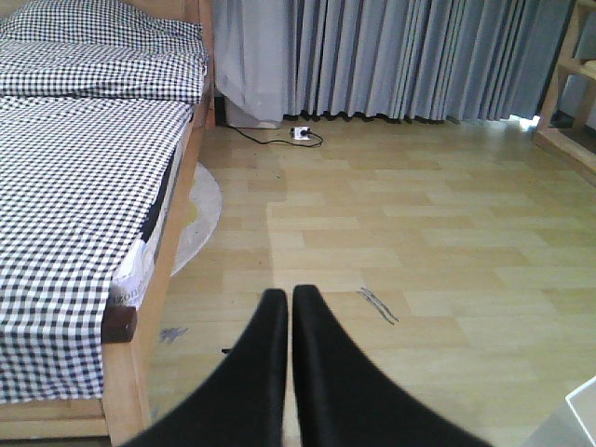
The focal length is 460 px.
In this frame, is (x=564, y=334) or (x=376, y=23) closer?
(x=564, y=334)

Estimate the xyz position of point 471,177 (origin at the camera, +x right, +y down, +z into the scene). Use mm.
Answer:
(931, -136, 2366)

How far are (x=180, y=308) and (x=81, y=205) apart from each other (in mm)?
492

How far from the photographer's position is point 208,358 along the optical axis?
3.778 feet

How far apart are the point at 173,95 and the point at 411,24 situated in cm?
169.7

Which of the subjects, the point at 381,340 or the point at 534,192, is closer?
the point at 381,340

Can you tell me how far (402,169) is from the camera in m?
2.402

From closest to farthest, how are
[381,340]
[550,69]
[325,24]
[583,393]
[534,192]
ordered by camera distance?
1. [583,393]
2. [381,340]
3. [534,192]
4. [325,24]
5. [550,69]

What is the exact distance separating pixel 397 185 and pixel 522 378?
3.684 ft

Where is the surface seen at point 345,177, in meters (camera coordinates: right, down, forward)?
(0.278, -0.133, 2.287)

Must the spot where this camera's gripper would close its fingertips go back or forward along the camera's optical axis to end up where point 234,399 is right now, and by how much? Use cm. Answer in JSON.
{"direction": "back", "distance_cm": 5.0}

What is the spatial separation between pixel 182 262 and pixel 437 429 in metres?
1.450

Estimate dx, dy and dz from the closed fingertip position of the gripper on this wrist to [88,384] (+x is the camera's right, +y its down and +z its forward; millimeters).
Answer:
(-348, 281, 682)

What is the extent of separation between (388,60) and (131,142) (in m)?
1.991

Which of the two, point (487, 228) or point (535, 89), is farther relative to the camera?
point (535, 89)

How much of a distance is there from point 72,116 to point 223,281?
693 millimetres

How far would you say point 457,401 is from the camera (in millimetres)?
1193

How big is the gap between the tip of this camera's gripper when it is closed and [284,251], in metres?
1.600

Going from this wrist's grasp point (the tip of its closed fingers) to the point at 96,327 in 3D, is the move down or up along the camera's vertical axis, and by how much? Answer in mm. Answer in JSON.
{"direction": "down", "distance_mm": 174}

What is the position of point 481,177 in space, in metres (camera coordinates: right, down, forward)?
(0.986, -0.137, 2.373)

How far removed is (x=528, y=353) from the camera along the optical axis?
134.8 cm

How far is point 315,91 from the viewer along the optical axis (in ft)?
9.424

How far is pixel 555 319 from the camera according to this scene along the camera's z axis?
1.482 m

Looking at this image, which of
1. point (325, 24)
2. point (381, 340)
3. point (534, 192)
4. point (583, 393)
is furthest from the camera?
point (325, 24)

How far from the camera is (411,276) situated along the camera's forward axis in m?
1.631

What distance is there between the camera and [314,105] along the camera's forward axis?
293.6cm

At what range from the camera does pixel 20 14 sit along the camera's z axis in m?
2.032
